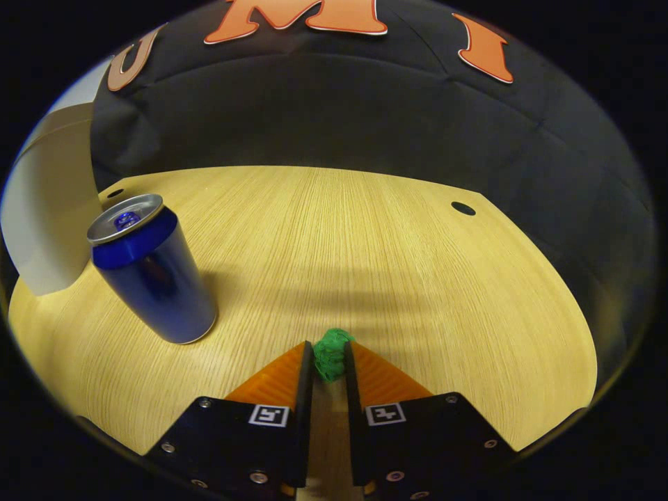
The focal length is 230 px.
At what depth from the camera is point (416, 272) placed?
0.699ft

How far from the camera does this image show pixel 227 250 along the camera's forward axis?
0.694ft

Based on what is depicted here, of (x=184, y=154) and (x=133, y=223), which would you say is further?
(x=184, y=154)

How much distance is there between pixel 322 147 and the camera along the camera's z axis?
0.396 metres

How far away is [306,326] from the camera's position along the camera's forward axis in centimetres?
15.4

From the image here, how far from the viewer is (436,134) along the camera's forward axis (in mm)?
351

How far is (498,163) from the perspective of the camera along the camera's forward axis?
37.5 cm

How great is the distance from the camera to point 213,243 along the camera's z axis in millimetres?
217

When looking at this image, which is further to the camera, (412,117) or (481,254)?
(412,117)

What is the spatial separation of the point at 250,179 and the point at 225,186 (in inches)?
1.95

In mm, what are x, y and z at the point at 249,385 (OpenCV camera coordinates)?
(-38, 71, 80)

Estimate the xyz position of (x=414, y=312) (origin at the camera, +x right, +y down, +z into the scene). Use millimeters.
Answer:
(68, 58, 173)

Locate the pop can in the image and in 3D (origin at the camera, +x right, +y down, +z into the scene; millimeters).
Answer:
(150,272), at (-89, 11, 81)

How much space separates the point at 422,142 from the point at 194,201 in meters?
0.429

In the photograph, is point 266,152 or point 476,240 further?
point 266,152

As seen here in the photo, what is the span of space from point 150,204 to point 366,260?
7.52 inches

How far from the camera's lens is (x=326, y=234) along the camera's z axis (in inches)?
9.81

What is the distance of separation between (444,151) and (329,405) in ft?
1.620

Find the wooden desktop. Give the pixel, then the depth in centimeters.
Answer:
[362,243], 24.2 centimeters
